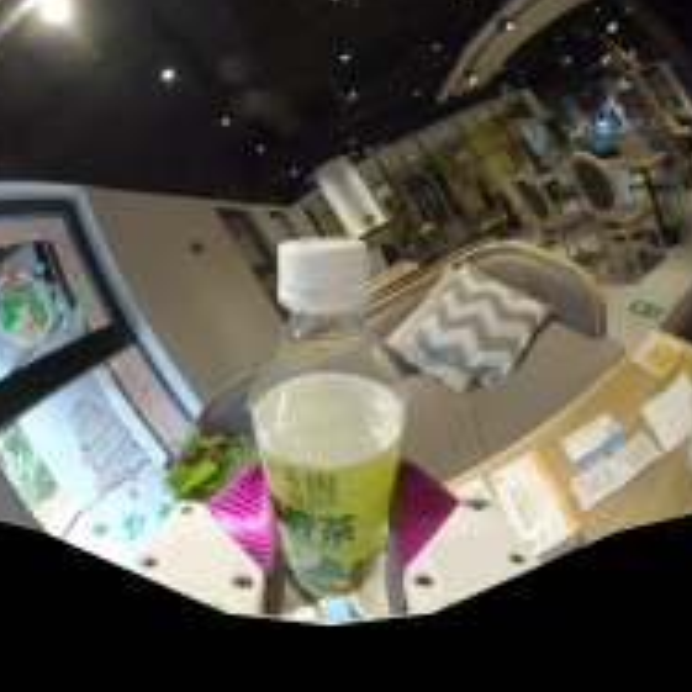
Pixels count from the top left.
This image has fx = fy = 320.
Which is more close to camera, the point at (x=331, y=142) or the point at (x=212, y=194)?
the point at (x=212, y=194)
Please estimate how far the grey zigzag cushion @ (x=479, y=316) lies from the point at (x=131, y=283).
178 cm
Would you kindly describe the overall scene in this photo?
A gripper with magenta pads is holding a bottle in what looks like a café or lounge with a dark ceiling and small spotlights. Behind it are a grey sofa with a cushion and a wooden table with cards and papers on it. Chairs and tables stand further back on the right, and there is a window or glass door on the left.
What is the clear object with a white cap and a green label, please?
A drink bottle
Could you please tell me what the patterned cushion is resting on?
A grey sofa
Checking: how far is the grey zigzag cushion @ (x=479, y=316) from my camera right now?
108 cm
